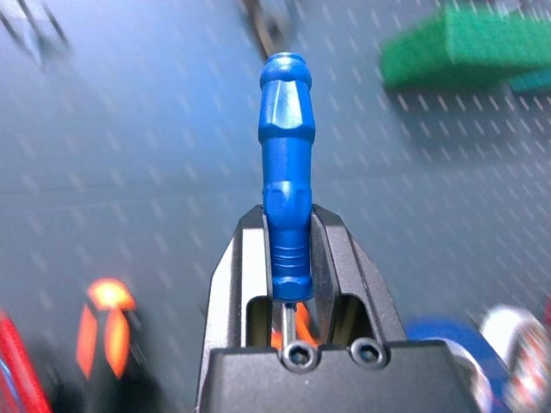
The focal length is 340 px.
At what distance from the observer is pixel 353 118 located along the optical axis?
265 mm

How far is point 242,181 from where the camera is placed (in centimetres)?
23.6

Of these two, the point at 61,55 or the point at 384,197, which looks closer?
the point at 61,55

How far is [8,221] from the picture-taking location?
193 millimetres

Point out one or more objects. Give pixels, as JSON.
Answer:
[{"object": "blue-handled screwdriver", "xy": [286, 129]}]

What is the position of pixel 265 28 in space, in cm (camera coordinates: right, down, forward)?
(-0.6, -12.6, 23.5)

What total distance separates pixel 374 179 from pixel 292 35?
12.7cm

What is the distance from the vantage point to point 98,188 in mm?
207

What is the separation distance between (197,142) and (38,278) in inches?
4.99

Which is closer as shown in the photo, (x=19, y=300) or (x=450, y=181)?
(x=19, y=300)

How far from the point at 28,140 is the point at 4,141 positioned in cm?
1.2

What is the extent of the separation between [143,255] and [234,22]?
167mm

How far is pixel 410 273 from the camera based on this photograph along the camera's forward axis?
11.80 inches

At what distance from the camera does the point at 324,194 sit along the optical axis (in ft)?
0.851

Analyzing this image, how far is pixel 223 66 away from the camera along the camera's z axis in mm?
226

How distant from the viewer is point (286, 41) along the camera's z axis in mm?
242

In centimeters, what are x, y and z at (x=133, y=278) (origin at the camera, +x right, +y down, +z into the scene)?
(-9.1, 4.5, 21.7)

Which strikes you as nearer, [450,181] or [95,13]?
[95,13]
